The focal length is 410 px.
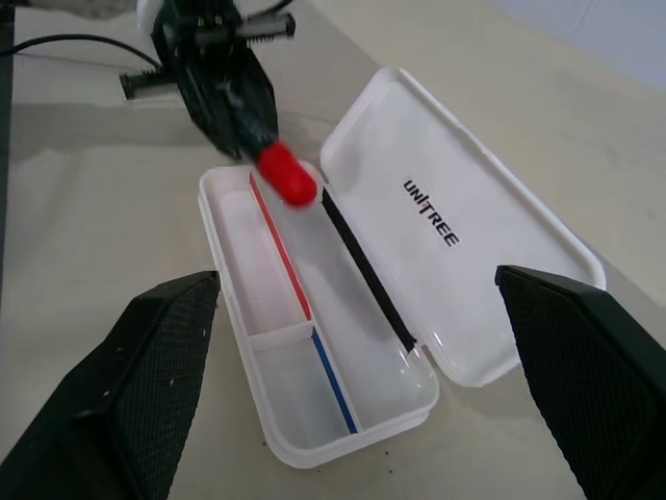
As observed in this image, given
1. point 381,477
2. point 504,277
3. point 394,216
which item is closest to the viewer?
point 504,277

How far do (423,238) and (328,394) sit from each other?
0.10 metres

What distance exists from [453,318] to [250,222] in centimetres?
14.3

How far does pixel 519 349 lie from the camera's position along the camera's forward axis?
0.09 metres

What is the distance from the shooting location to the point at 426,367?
0.671 ft

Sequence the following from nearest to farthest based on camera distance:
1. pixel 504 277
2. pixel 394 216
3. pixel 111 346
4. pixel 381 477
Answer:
pixel 111 346 < pixel 504 277 < pixel 381 477 < pixel 394 216

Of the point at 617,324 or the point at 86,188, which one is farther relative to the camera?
the point at 86,188

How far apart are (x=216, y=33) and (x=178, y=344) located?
0.20m

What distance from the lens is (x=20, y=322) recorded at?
20.0 centimetres

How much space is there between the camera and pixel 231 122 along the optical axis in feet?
0.77

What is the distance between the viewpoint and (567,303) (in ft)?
0.24

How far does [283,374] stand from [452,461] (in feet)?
0.29

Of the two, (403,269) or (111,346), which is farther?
(403,269)

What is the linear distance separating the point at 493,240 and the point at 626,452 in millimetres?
144

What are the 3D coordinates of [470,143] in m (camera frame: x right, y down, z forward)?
(0.073, -0.054, 0.208)

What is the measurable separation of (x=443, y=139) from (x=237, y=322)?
0.15 meters

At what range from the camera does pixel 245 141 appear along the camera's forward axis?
0.787 feet

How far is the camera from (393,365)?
21.4cm

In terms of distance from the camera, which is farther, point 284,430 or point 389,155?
point 389,155

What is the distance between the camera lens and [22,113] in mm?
302

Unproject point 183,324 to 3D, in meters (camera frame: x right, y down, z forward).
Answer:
(-0.027, 0.014, 0.078)

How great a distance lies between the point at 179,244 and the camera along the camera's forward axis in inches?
9.65

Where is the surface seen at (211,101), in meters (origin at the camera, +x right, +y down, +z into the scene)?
(-0.063, -0.080, 0.221)
